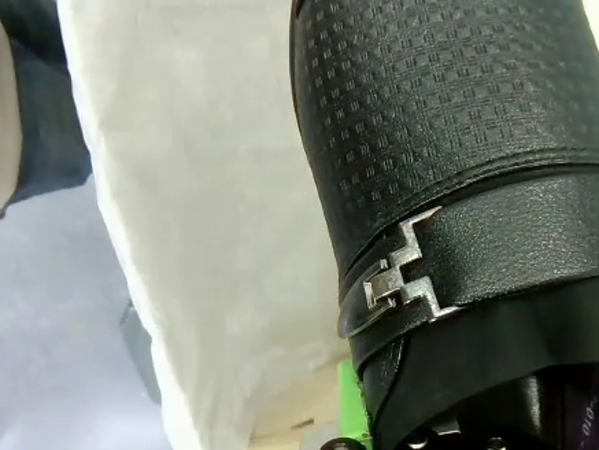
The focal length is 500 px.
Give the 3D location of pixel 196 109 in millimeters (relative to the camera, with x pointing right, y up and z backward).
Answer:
(-58, 66, -274)

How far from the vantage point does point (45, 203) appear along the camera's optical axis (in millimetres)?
1267

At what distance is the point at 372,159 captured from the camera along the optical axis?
0.117 metres

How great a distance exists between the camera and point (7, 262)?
4.346 feet

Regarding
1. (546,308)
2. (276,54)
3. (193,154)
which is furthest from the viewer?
(276,54)

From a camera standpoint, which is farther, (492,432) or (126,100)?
(126,100)

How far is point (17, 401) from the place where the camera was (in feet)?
4.907

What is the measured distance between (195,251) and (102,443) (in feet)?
5.288

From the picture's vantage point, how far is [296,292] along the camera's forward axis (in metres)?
0.317

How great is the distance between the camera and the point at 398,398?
0.107 meters

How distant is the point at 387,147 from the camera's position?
114 mm

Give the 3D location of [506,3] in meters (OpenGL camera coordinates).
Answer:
(0.050, 0.054, -0.105)

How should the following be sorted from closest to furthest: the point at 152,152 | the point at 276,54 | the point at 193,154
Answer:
the point at 152,152 < the point at 193,154 < the point at 276,54

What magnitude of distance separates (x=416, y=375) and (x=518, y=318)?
26 mm

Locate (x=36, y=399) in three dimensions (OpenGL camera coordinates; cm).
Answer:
(-91.7, -59.3, -148.7)

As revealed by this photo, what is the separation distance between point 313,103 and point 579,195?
7.4cm

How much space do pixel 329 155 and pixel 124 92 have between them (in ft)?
0.392

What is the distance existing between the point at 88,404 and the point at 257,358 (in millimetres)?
1452

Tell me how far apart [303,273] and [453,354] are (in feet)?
0.736

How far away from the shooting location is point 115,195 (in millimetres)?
197

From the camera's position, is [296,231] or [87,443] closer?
[296,231]

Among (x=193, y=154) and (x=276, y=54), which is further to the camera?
(x=276, y=54)

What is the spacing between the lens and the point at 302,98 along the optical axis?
0.463ft
